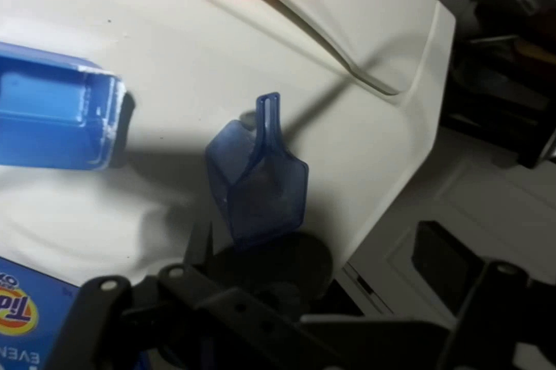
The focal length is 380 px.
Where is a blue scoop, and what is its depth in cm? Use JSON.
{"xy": [36, 112], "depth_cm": 23.6}
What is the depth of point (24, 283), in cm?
28.2
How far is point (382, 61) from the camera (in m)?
0.374
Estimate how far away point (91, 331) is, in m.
0.089
